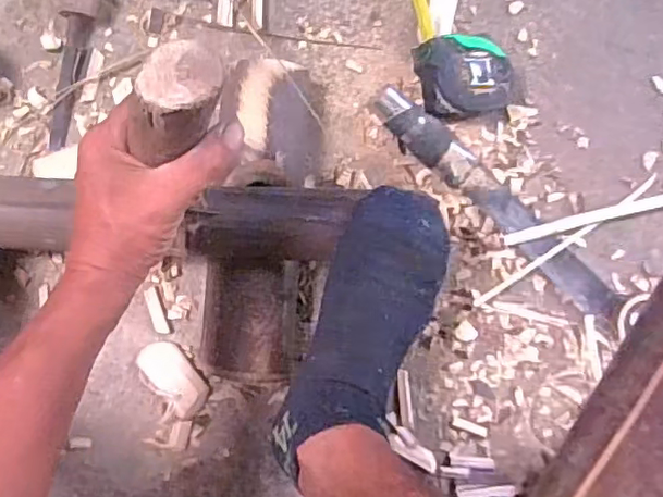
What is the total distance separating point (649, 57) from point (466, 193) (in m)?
0.244

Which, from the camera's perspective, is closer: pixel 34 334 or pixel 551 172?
pixel 34 334

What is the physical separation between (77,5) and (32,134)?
5.05 inches

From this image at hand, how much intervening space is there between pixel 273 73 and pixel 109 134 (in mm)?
228

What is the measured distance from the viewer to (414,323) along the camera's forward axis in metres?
0.518

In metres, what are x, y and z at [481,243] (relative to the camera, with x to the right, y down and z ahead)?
(0.132, -0.010, 0.649)

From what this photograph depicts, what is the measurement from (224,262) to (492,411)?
0.290 m

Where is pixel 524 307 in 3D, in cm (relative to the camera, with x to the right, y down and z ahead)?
(16.6, 4.9, 65.0)

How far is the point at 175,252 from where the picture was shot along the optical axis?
1.624ft

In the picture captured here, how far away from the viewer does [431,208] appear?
1.671 feet

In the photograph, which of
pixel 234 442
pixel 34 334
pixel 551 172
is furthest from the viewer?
pixel 551 172

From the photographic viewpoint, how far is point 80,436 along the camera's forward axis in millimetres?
545

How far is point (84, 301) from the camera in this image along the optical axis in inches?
13.44

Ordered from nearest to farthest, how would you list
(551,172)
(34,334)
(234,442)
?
1. (34,334)
2. (234,442)
3. (551,172)

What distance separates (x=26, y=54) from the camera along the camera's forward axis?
528mm

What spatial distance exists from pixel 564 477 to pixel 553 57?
1.530ft

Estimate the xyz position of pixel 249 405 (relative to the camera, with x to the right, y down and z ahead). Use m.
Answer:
(-0.080, 0.140, 0.584)

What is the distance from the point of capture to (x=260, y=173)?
0.539 meters

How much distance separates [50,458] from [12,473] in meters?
0.026

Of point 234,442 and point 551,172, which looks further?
point 551,172

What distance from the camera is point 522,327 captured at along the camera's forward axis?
25.74 inches

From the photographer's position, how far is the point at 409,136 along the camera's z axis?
0.604m
